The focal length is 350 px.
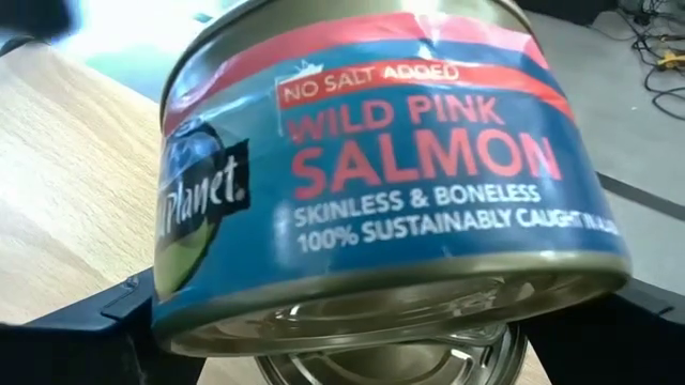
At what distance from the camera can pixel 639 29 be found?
1.900 metres

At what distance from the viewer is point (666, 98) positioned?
160.7 cm

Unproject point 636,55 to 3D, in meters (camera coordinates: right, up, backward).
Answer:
(1.533, 0.707, -1.783)

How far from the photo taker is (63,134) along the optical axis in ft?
0.661

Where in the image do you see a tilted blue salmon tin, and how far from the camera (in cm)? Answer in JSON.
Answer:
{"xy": [385, 182], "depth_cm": 5.0}

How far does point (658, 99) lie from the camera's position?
5.262 ft

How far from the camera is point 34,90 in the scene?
0.223 m

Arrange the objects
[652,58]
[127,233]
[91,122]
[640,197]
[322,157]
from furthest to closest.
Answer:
[652,58] → [640,197] → [91,122] → [127,233] → [322,157]

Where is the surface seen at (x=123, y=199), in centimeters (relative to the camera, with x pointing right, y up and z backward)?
(-11.1, -0.4, -17.6)

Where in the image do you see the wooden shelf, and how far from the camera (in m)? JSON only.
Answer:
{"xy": [64, 182], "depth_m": 0.183}

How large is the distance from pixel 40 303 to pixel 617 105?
2.072 metres

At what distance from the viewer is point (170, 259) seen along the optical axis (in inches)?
2.29

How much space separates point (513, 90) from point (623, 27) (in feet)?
8.448

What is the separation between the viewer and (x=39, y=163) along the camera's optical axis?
0.191m

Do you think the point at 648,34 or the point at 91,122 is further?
the point at 648,34

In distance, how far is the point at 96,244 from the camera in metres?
0.163

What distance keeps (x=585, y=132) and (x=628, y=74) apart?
1.677ft

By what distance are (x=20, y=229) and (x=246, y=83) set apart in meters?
0.179

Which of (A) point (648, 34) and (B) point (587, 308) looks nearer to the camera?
(B) point (587, 308)
